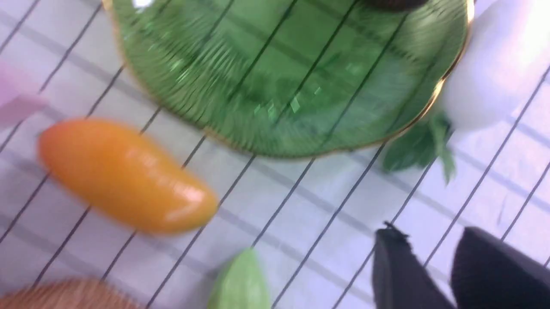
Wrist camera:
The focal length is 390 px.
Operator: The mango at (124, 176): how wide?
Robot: 6 centimeters, roughly.
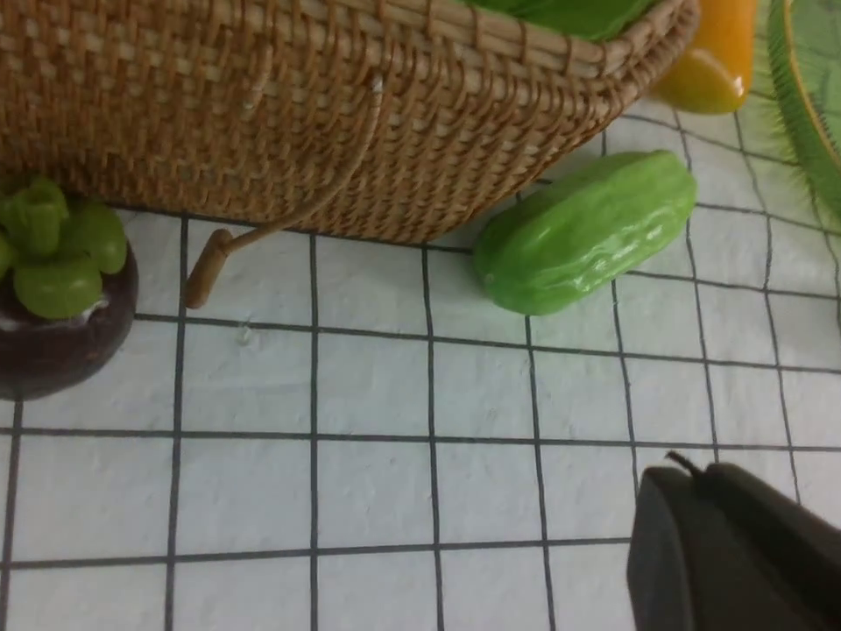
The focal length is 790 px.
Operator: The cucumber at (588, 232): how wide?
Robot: 5 centimeters, roughly.
